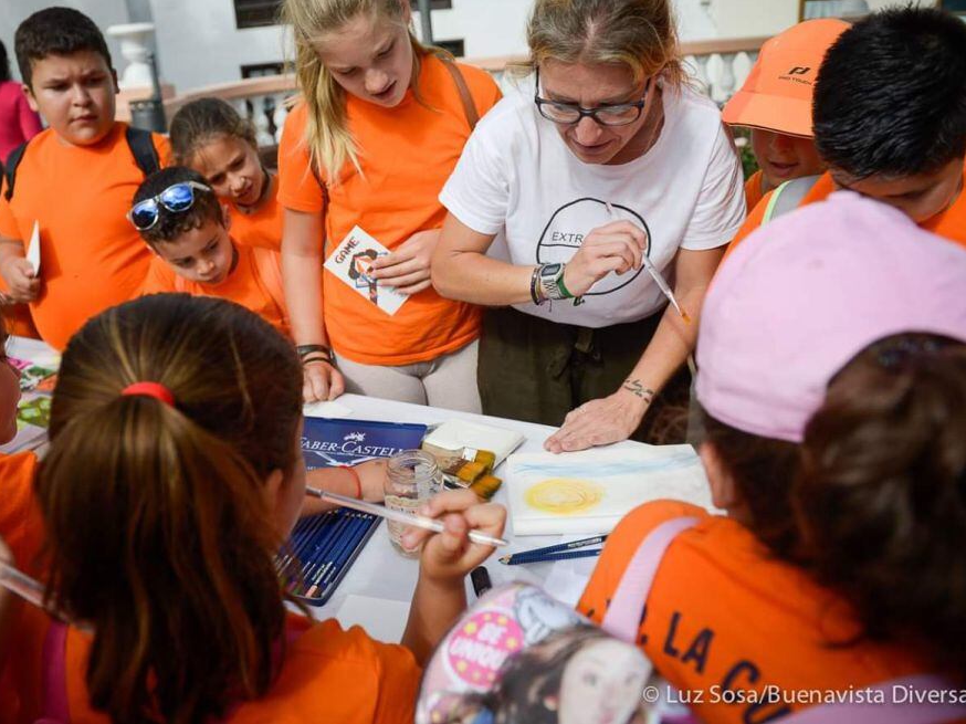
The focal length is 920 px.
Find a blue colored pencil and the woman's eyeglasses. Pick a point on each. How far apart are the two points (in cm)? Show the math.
Blue colored pencil: at (554, 548), depth: about 107.2 cm
Woman's eyeglasses: at (591, 112), depth: about 118.3 cm
Difference in the image plane: about 54.0 cm
Depth difference = 118.3 - 107.2 = 11.1 cm
Total distance = sqrt(difference in the image plane^2 + depth difference^2) = sqrt(54.0^2 + 11.1^2) = 55.1 cm
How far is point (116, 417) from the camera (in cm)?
71.2
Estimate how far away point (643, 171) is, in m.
1.298
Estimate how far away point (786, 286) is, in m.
0.663
